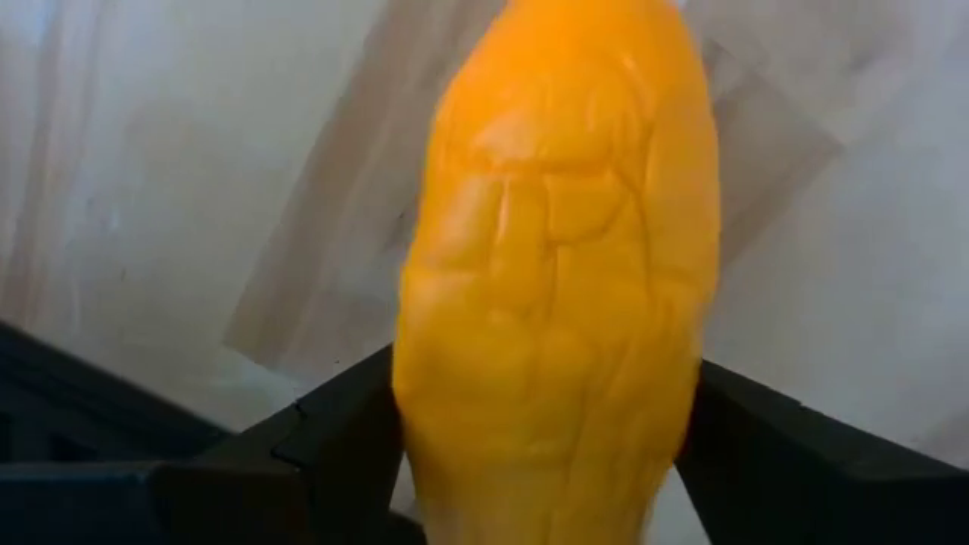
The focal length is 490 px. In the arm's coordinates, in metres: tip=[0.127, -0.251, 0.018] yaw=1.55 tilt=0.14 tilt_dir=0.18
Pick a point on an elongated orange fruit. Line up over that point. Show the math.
Elongated orange fruit: pixel (553, 288)
Where the gripper would land: (534, 362)
Offset right in the picture ≈ -0.002 m
Offset up in the picture ≈ 0.036 m
Picture right, in the arm's axes = (cos(yaw), sin(yaw)) = (cos(1.55), sin(1.55)) = (0.021, 1.000)
Picture up, in the arm's axes = (-sin(yaw), cos(yaw)) = (-1.000, 0.021)
Move = offset right × picture right + offset up × picture up = -0.002 × (0.021, 1.000) + 0.036 × (-1.000, 0.021) = (-0.036, -0.001) m
Target = tip + move = (0.127, -0.251) + (-0.036, -0.001) = (0.091, -0.252) m
Distance to move = √((-0.036)² + (-0.001)²) = 0.036 m
Lined up before moving (within 0.02 m)? 0.036 ≥ 0.02, so no
